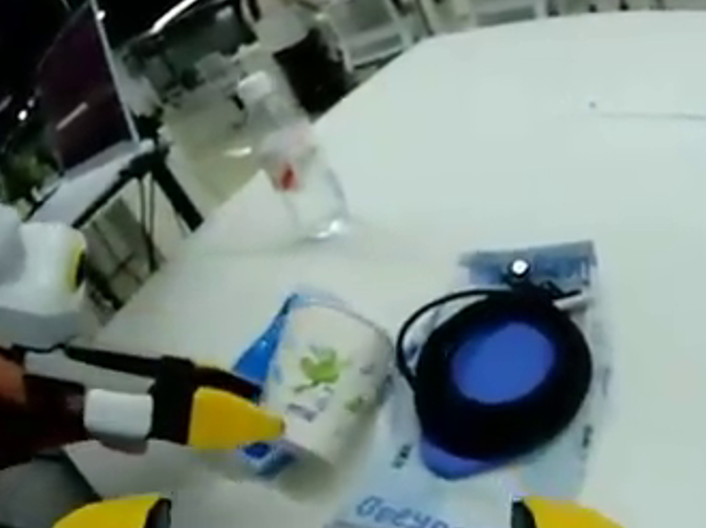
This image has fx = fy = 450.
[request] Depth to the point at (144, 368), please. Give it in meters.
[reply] About 0.251 meters.
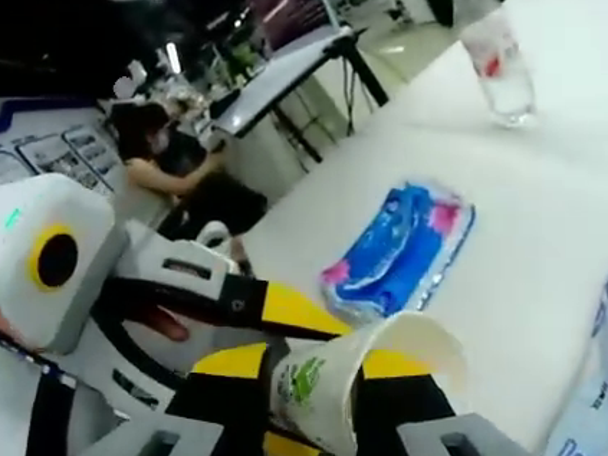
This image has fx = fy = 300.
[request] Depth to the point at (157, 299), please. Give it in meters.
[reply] About 0.148 meters.
